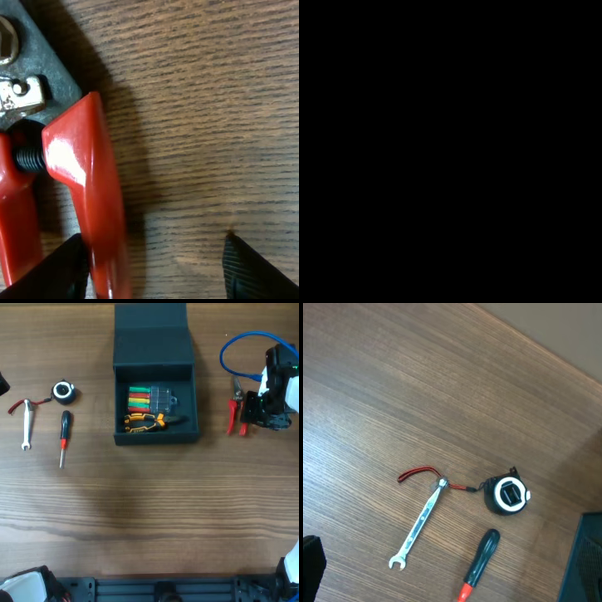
Relative to the gripper's current aim, how far over and up or down is the red-handled cutters near (60, 166)? (in centimeters) Spell it out.
left: three centimetres and up: three centimetres
